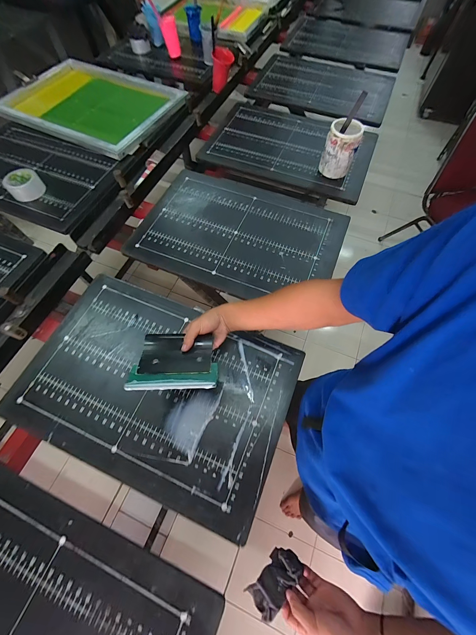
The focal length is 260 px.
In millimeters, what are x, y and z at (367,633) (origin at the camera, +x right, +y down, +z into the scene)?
(187, 456, 369)

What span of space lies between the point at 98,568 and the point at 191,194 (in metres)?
0.966

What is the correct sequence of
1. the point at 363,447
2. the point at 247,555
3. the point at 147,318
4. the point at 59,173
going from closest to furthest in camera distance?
the point at 363,447 → the point at 147,318 → the point at 59,173 → the point at 247,555

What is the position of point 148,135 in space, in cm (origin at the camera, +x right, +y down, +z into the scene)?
(-35.6, -72.3, 101.6)

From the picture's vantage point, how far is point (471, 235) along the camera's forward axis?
0.209 metres

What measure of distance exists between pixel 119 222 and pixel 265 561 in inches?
59.17

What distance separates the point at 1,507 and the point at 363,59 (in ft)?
7.218

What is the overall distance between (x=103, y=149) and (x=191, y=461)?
1.093m

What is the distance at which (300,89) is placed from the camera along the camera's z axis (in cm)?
119.4

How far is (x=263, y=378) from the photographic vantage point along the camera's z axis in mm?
596

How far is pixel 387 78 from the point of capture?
130.6 centimetres

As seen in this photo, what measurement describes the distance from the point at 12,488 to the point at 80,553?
0.638 feet

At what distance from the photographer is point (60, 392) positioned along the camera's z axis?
58.4 centimetres

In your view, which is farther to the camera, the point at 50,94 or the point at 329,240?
the point at 50,94

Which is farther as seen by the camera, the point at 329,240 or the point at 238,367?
the point at 329,240

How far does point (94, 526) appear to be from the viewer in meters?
0.484

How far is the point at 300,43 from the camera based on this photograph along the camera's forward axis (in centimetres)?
150.0

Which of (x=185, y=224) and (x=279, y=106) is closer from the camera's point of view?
(x=185, y=224)

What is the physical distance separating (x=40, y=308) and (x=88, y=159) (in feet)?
1.971

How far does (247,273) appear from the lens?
72.7cm

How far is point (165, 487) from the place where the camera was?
50.1 cm

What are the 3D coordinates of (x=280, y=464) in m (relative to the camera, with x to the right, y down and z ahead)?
(0.220, 0.764, 1.324)

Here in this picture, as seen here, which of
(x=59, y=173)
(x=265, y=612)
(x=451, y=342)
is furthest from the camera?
(x=59, y=173)
